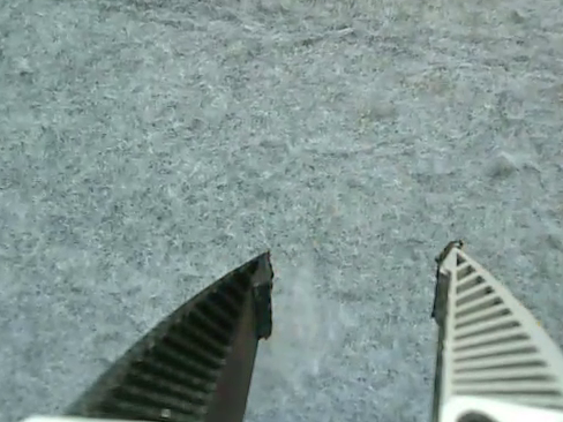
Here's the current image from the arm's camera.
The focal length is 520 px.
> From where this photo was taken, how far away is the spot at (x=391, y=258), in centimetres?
17.4 cm
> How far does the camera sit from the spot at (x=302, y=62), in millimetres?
190 mm
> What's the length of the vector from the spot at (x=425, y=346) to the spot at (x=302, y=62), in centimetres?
10.8 cm
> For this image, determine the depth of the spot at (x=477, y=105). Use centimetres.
17.9 cm
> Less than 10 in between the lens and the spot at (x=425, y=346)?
yep
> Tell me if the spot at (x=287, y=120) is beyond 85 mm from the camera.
yep
